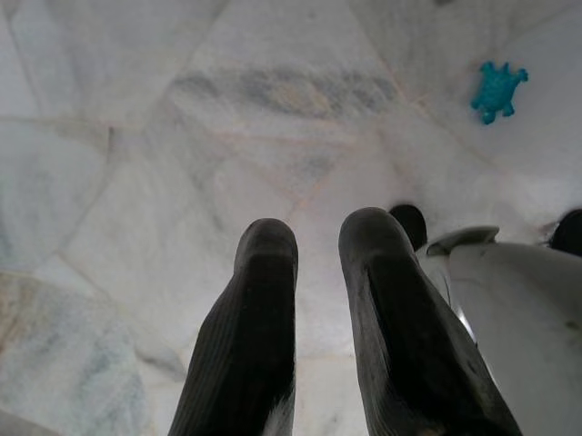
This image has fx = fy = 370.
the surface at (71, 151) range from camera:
69 centimetres
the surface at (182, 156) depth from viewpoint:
66 centimetres
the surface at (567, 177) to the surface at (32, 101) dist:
94 centimetres
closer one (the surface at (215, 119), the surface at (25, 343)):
the surface at (215, 119)
